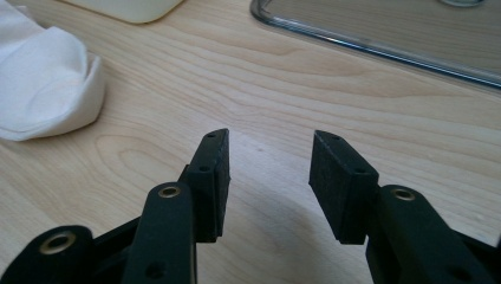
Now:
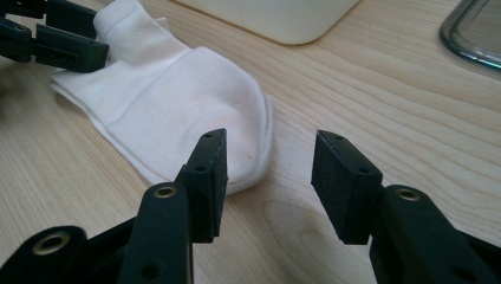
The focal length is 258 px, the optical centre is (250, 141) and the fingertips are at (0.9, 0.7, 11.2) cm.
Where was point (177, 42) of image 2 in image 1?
[34, 24]
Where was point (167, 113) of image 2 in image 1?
[19, 84]
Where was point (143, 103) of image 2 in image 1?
out of view
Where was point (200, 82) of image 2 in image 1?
[50, 55]
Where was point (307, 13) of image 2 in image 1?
out of view
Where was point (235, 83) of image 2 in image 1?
[78, 53]
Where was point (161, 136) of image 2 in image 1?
[12, 103]
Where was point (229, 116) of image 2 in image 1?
[73, 79]
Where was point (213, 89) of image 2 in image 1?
[61, 59]
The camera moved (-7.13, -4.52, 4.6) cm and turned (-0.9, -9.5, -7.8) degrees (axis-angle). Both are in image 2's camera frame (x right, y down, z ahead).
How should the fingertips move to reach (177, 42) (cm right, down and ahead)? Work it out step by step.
In image 1: (34, 24)
Lens distortion: small
Corrected for the turn = (34, 24) rotated by (0.9, 9.5, 7.8) degrees = (113, 9)
Shift in x = 113 − 177 = -64 px
Pixels from centre = 113 − 250 = -137 px
Depth = (focal length × move right − pixels from centre × move ahead) / shift = (258 × (-7.13) − (-137) × 4.6) / (-64) = (-1839.54 − (-630.2)) / (-64) = -1209.34 / (-64) = 18.9 cm
Right of the camera ≈ -5.3 cm
Down from the camera ≈ -7.4 cm
Offset = (right, down, depth) − fingertips = (-5.3, -7.4, 18.9) − (0.9, 0.7, 11.2) = (-6.2, -8.1, 7.7) cm
Between the fingers? no
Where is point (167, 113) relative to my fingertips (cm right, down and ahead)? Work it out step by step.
In image 1: (19, 84)
Lens distortion: small
Corrected for the turn = (19, 84) rotated by (0.9, 9.5, 7.8) degrees = (94, 62)
Shift in x = 94 − 167 = -73 px
Pixels from centre = 94 − 250 = -156 px
Depth = (focal length × move right − pixels from centre × move ahead) / shift = (258 × (-7.13) − (-156) × 4.6) / (-73) = (-1839.54 − (-717.6)) / (-73) = -1121.94 / (-73) = 15.4 cm
Right of the camera = (x − centre x) × depth / focal length = (167 − 250) × 15.4 / 258 = -5.0 cm
Down from the camera = (y − centre y) × depth / focal length = (113 − 141) × 15.4 / 258 = -1.7 cm
Offset = (right, down, depth) − fingertips = (-5.0, -1.7, 15.4) − (0.9, 0.7, 11.2) = (-5.9, -2.4, 4.2) cm
Between the fingers? no
